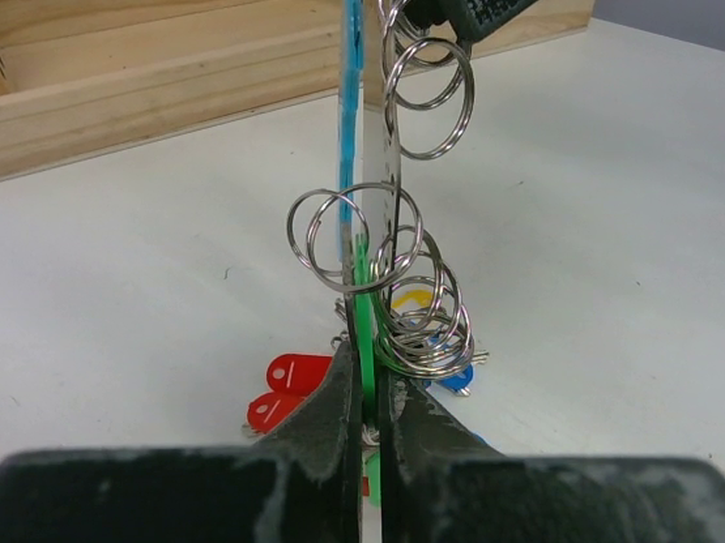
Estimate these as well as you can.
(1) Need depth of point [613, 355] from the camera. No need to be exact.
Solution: Approx. 26 centimeters.
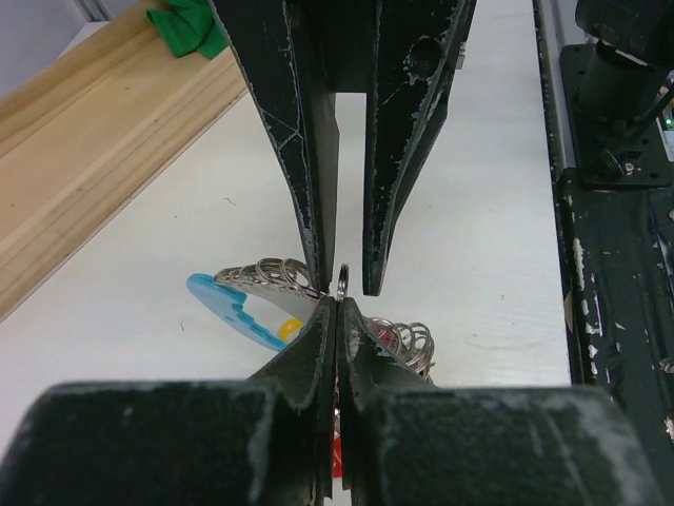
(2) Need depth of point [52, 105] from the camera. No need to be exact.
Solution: Approx. 53 centimeters.
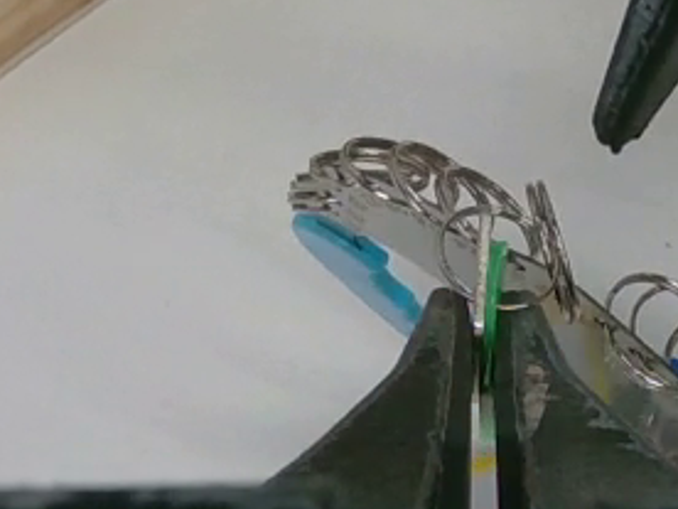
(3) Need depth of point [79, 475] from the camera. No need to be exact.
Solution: Approx. 35 centimeters.
